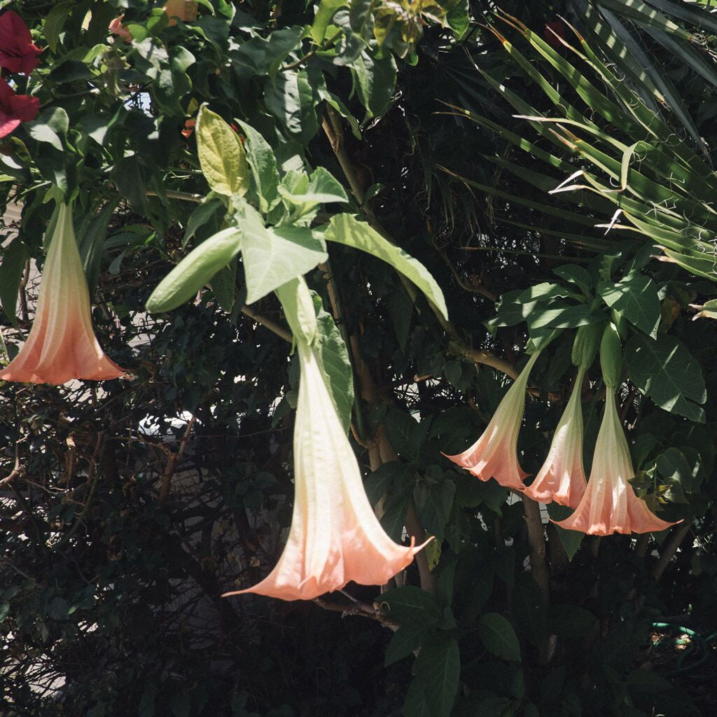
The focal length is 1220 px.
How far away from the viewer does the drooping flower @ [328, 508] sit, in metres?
1.123 metres

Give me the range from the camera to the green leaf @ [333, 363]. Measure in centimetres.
120.1 centimetres

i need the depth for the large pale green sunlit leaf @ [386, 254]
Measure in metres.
1.140 metres

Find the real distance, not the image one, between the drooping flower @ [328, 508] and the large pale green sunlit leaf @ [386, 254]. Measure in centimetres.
24.3 centimetres

